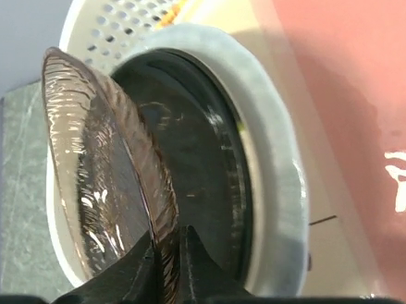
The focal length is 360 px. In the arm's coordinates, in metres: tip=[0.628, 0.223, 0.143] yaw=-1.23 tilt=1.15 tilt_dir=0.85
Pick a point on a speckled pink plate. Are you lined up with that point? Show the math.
Speckled pink plate: pixel (362, 107)
Spot straight below the gripper: (177, 232)
Error right in the image ≈ 0.056 m
Error up in the image ≈ 0.050 m
Image right, in the arm's axes = (cos(yaw), sin(yaw)) = (cos(-1.23), sin(-1.23)) = (0.334, -0.942)
Image up, in the arm's axes = (-sin(yaw), cos(yaw)) = (0.942, 0.334)
Move = error right · image right + error up · image up = 0.056 · (0.334, -0.942) + 0.050 · (0.942, 0.334) = (0.066, -0.036) m
Goal = tip + move = (0.628, 0.223) + (0.066, -0.036) = (0.694, 0.187) m
Distance to move = √(0.066² + (-0.036)²) = 0.075 m
Lined up (within 0.02 m)? 0.075 ≥ 0.02, so no
